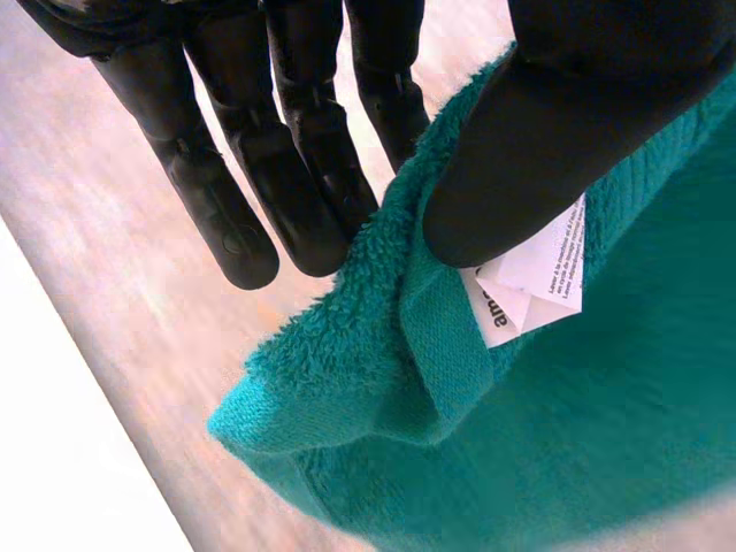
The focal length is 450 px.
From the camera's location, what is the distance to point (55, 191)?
64.9cm

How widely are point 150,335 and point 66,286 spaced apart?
0.151m

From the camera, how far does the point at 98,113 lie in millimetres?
675

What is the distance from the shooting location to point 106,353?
56.9cm

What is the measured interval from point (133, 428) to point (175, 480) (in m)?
0.083

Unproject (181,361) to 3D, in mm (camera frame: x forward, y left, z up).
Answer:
(551, 230, -100)

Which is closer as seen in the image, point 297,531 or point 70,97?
point 297,531

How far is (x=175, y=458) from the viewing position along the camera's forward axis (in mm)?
520

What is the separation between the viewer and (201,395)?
53.5 cm

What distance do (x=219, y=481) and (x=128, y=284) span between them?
0.279 m

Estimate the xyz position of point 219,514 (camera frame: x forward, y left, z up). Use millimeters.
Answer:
(495, 166, -260)

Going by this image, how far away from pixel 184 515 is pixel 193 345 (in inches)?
7.52

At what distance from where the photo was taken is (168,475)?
1.693 feet

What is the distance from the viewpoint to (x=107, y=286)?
23.41 inches

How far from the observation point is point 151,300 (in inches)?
22.79

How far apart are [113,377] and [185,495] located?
173 mm

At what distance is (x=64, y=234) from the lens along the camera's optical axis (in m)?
0.627

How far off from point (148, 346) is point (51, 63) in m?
0.517

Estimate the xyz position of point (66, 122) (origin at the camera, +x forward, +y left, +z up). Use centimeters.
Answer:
(68.1, 46.1, 24.0)
